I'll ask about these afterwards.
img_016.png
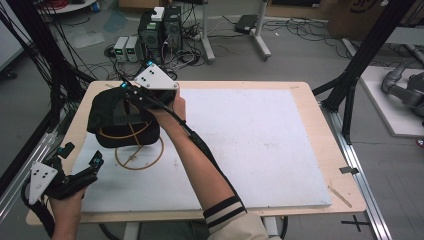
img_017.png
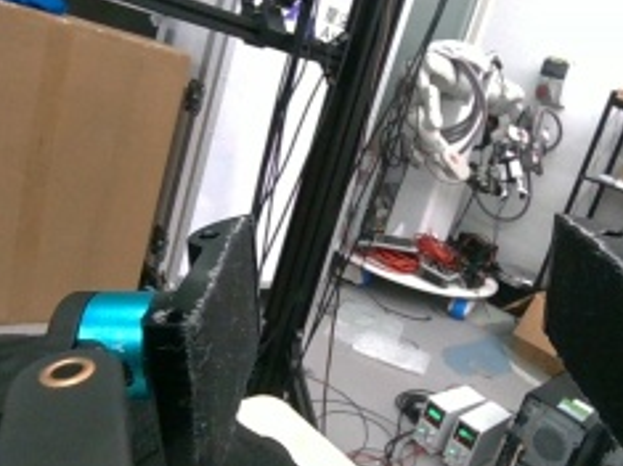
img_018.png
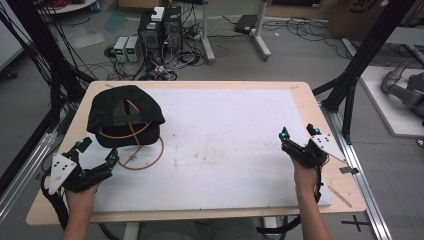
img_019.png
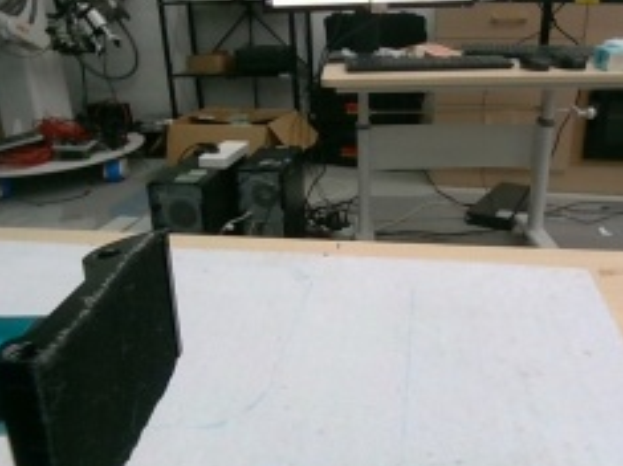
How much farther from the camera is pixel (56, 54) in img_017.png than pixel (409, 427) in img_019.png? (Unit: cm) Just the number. 123
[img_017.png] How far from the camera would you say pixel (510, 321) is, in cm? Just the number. 301
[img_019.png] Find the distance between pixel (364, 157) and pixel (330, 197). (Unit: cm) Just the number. 73
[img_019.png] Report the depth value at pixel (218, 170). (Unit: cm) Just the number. 173
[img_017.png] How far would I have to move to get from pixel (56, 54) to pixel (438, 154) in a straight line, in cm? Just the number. 173
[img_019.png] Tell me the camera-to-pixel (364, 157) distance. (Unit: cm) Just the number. 187
